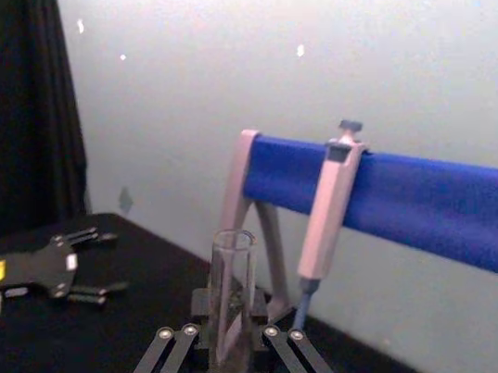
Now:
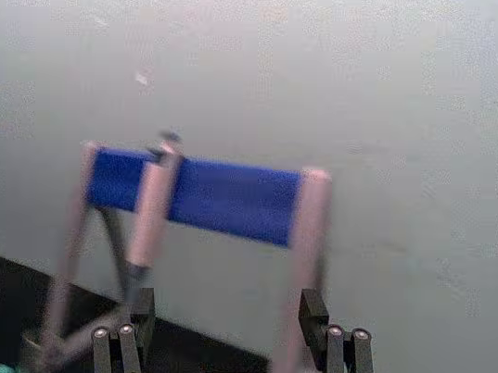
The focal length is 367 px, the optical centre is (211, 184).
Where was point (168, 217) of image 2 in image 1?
[343, 223]
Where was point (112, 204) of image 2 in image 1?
[274, 200]
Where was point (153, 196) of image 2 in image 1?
[330, 200]
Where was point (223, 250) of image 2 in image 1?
[397, 254]
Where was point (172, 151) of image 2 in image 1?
[354, 145]
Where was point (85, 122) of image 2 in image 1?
[235, 104]
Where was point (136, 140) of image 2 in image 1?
[292, 123]
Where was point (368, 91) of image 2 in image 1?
out of view
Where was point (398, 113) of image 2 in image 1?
out of view
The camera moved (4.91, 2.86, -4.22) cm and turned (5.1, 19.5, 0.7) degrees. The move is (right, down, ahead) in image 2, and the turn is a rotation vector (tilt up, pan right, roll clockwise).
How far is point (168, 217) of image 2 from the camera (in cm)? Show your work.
In image 1: (343, 223)
Lens distortion: small
Corrected for the turn = (343, 223) rotated by (-5.1, -19.5, -0.7) degrees = (214, 253)
Disparity in x = 214 - 168 = 46 px
Pixels from centre = 214 - 211 = 3 px
Depth = (focal length × move right - pixels from centre × move ahead) / disparity = (367 × 4.91 - 3 × (-4.22)) / 46 = (1801.97 - (-12.66)) / 46 = 1814.63 / 46 = 39.4 cm
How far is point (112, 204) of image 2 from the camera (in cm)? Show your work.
In image 1: (274, 200)
Lens distortion: small
Corrected for the turn = (274, 200) rotated by (-5.1, -19.5, -0.7) degrees = (148, 233)
Disparity in x = 148 - 112 = 36 px
Pixels from centre = 148 - 211 = -63 px
Depth = (focal length × move right - pixels from centre × move ahead) / disparity = (367 × 4.91 - (-63) × (-4.22)) / 36 = (1801.97 - 265.86) / 36 = 1536.11 / 36 = 42.7 cm
